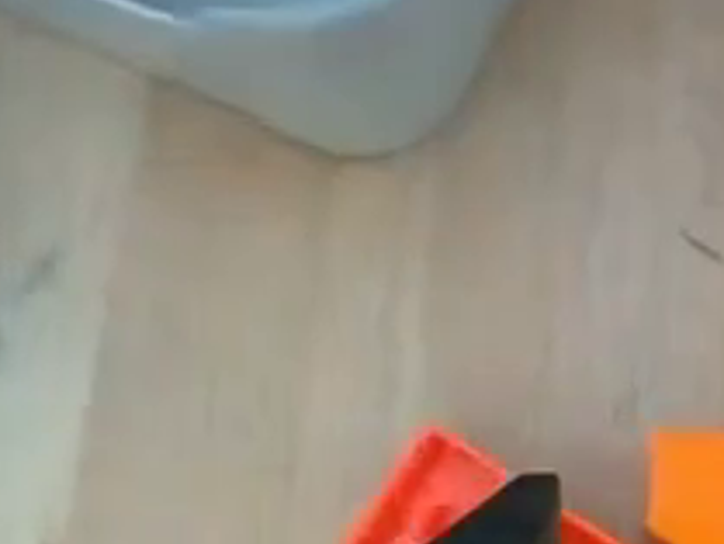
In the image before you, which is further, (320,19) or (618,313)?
(618,313)

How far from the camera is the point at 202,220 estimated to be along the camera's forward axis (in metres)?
0.27

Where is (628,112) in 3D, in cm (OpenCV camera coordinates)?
(6.2, -3.7, 25.7)

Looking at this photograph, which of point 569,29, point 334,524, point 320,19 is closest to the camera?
point 320,19

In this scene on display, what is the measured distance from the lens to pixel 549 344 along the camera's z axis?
0.806 ft

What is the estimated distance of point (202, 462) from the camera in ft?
0.83

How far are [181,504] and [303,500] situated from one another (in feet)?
0.08

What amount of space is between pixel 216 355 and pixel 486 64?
0.297 ft

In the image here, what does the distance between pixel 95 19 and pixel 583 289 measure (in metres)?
0.11

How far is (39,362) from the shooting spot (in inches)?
10.47

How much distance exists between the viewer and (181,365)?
0.852 feet

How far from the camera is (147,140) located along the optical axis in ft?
0.91

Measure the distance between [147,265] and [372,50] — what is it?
91 mm

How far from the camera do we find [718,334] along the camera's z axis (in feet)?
0.78

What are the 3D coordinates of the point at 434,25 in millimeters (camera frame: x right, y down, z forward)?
(14, -46, 215)

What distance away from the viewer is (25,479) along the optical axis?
0.850 ft

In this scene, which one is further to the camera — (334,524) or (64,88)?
(64,88)

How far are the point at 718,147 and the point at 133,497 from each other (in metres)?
0.15

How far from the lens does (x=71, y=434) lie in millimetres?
260

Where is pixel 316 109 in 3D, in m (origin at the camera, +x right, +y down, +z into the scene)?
(-0.007, -0.031, 0.226)

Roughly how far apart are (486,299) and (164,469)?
0.255ft

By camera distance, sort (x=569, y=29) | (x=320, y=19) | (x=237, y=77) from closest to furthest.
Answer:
1. (x=320, y=19)
2. (x=237, y=77)
3. (x=569, y=29)

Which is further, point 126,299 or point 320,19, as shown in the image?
point 126,299
